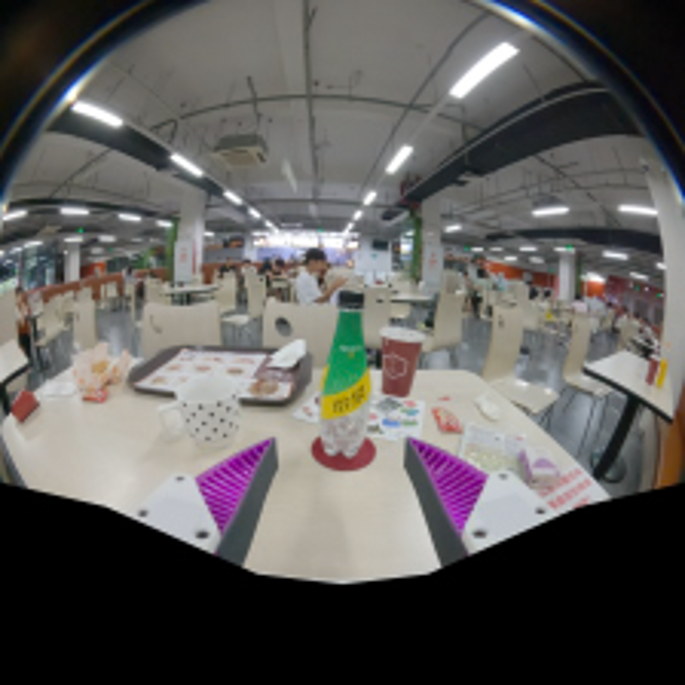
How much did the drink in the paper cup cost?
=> The photo doesn't show its price, so I can't tell.
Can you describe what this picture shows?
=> A two-jawed gripper reaches over a table with drinks, a tray and food wrappers in a large dining hall full of pale chairs and tables.
Compute the norm of the vector from the spot at 319,129 to the green bottle located at 347,380. I need it in meters. Round it.
=> 4.95 m
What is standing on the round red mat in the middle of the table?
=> A plastic bottle
